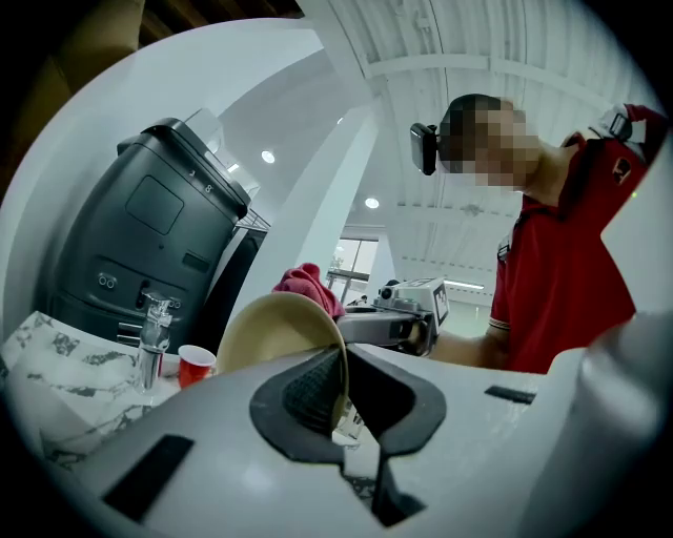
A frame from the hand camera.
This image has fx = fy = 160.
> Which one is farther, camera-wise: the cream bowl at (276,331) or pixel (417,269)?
pixel (417,269)
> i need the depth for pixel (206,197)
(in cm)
43.0 cm
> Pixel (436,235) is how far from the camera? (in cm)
264.2 cm
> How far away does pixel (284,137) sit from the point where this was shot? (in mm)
2220 mm
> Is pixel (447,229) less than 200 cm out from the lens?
no
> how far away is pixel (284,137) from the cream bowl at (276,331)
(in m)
3.247 m
